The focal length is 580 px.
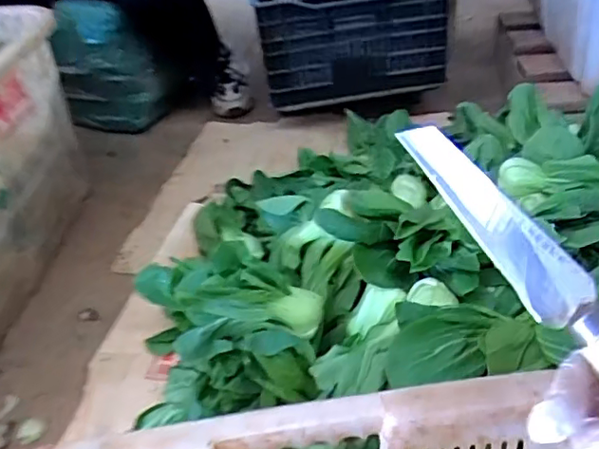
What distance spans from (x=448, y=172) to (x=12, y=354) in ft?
2.64

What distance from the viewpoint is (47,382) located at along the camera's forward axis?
2.731ft

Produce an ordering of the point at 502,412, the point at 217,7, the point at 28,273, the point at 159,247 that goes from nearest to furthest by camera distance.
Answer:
the point at 502,412 < the point at 28,273 < the point at 159,247 < the point at 217,7

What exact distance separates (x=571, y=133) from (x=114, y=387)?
680 mm

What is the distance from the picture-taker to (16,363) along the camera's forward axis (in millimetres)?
859

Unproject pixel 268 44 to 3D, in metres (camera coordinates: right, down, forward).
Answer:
(-0.058, -0.342, 1.109)

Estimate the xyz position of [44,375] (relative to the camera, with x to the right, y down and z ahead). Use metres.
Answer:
(-0.354, 0.210, 0.840)

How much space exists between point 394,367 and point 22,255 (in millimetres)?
666

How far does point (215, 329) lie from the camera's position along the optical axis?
582 mm

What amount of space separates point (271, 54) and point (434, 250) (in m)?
0.71

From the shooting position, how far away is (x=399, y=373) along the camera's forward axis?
0.48 m

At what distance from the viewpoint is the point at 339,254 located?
24.96 inches

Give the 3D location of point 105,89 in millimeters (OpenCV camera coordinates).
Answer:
(-402, -282, 1249)

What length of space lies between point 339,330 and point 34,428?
0.45 m

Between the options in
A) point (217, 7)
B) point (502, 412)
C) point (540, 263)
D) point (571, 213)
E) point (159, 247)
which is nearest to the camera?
point (540, 263)

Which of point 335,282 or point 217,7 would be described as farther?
point 217,7

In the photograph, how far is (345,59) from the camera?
114.2 cm

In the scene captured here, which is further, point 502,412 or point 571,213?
point 571,213

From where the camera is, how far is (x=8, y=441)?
2.559 ft

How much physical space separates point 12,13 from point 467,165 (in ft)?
3.09

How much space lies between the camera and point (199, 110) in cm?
134.6

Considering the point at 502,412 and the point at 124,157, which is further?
the point at 124,157

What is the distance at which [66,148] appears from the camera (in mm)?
1064
